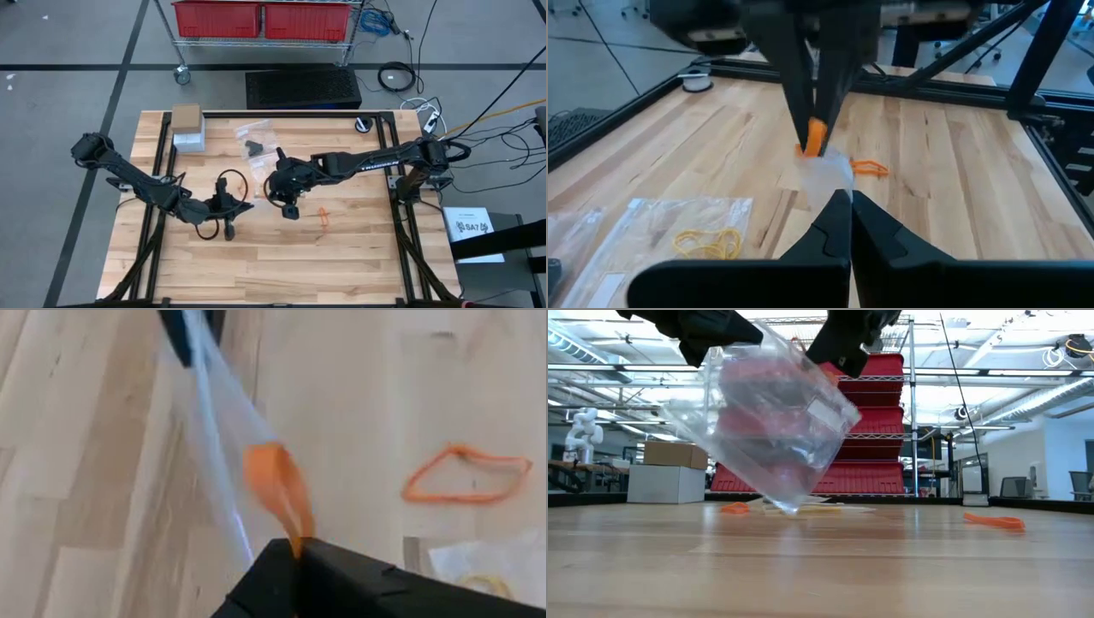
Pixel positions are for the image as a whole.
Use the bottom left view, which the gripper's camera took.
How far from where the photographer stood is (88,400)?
35.6 cm

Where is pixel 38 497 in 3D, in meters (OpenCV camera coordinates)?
(-0.167, 0.024, 0.322)

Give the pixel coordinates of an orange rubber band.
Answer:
(278, 488)

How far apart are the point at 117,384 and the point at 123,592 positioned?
162mm

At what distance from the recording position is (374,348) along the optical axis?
1.153 ft

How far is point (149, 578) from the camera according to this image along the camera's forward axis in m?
0.291

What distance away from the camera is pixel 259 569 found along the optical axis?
84 millimetres

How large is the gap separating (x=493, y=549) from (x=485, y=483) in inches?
1.68

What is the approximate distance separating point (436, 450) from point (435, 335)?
0.095m

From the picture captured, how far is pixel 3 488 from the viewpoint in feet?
1.077

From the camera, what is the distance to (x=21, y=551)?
30.5 centimetres

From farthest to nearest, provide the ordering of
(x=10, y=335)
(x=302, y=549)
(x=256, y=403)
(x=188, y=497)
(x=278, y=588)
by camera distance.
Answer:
(x=10, y=335) → (x=256, y=403) → (x=188, y=497) → (x=302, y=549) → (x=278, y=588)

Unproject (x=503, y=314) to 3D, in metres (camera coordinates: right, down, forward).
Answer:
(0.167, -0.108, 0.353)

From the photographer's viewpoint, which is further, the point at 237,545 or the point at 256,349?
the point at 256,349

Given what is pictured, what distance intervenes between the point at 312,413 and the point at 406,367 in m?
0.076

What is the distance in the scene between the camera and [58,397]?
0.359 meters

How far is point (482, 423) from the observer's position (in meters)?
0.317
